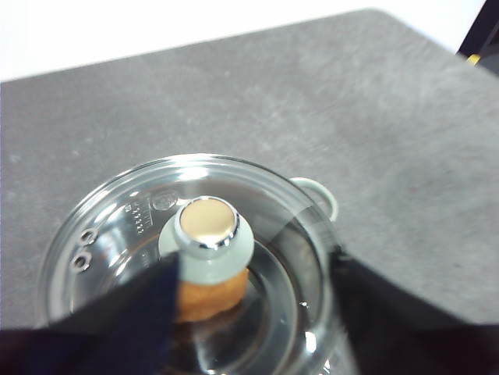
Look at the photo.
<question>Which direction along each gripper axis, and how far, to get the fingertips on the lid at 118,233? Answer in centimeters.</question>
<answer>12.5 cm left, 8.1 cm down and 17.4 cm forward.</answer>
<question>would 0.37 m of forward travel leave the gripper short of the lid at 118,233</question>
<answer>Nope.</answer>
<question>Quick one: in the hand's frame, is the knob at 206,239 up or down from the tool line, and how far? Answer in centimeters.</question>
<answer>4.3 cm down.</answer>
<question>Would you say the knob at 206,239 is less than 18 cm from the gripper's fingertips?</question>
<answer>Yep.</answer>
